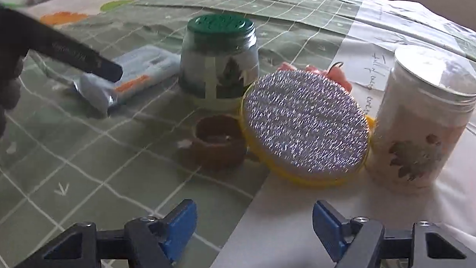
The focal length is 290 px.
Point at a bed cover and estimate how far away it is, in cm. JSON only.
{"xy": [64, 164], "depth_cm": 19.9}
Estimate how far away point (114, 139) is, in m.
0.231
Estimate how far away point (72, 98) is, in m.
0.272
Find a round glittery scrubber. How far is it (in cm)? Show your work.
Pixel: (302, 124)
Edges: (243, 98), (366, 155)
Apparent size = sqrt((366 - 243)^2 + (155 - 98)^2) = 136 px
Physical size ≈ 10.6 cm
Distance = focal length * physical size / apparent size = 290 * 10.6 / 136 = 22.6 cm
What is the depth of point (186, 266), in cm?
15.1
